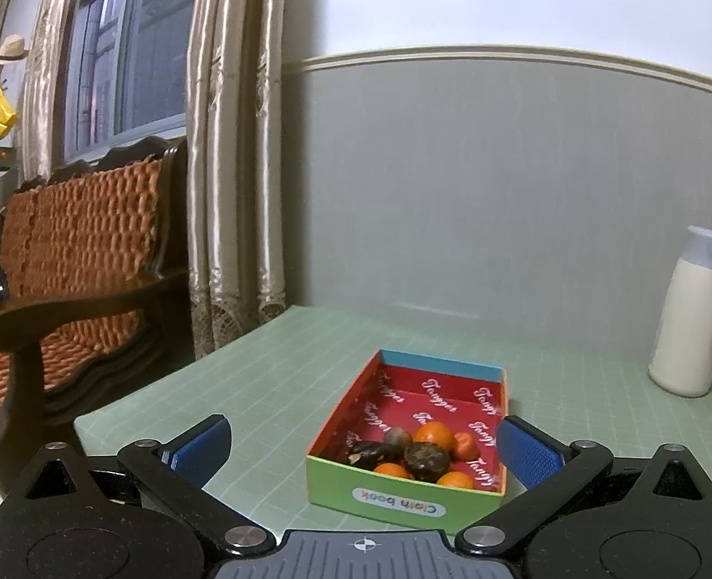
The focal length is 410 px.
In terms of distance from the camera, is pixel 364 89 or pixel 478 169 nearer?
pixel 478 169

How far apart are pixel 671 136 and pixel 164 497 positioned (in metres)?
0.81

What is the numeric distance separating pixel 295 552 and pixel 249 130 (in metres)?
0.86

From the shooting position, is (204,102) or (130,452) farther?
(204,102)

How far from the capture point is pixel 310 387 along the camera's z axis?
0.53 m

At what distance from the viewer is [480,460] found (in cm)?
38.5

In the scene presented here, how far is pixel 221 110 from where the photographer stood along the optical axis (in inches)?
28.80

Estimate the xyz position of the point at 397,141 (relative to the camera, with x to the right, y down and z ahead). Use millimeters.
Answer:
(79, -291, 757)

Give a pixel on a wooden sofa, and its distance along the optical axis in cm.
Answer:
[67,272], 106.4 cm

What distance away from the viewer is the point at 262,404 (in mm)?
486

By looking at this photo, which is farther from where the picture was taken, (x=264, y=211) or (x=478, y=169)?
(x=264, y=211)

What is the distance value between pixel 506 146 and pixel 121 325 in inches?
37.48

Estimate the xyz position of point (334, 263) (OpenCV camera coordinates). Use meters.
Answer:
(-0.046, -0.057, 0.874)

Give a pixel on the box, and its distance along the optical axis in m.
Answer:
(404, 498), 0.289 m

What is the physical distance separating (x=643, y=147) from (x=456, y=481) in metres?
0.64

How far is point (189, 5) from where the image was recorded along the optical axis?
1142mm

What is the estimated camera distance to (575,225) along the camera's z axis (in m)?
0.64

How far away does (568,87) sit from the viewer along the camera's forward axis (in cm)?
58.9

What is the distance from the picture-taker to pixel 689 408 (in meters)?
0.45
